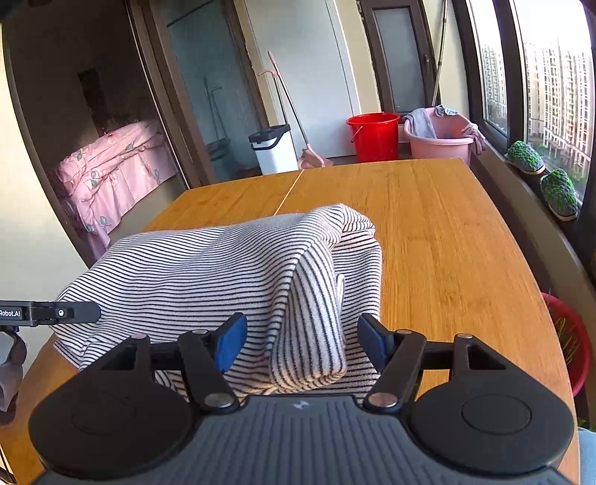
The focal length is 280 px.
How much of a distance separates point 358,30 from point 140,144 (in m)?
1.575

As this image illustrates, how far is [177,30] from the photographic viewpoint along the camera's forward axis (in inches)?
56.74

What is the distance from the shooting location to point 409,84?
1518 mm

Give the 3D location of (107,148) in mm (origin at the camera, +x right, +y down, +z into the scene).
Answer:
(-1098, -585, 1192)

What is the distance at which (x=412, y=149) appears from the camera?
4.420 ft

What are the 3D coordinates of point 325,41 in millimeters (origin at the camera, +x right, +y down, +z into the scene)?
(148, -1396, 1442)

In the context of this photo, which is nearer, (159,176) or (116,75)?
(159,176)

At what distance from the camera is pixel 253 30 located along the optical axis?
1.465m

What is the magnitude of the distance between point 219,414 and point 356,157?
1999 mm

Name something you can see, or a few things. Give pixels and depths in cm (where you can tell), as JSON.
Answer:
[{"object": "wooden worktop", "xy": [447, 231], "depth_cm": 24.1}, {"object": "bin", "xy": [273, 149], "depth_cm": 148.8}, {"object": "red bucket", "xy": [373, 134], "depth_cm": 149.6}, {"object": "basin", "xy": [439, 140], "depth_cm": 113.3}, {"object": "window", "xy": [551, 93]}]

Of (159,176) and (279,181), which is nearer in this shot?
(279,181)

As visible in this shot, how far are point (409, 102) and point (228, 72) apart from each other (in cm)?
128.3

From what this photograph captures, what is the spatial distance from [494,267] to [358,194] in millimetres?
197

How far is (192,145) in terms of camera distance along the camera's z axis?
4.023 feet

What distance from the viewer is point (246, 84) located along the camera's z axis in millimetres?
1682

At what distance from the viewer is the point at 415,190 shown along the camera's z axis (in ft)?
1.054

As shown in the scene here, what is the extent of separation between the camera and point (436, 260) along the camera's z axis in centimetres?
21.4

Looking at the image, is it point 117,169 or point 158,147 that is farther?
point 158,147
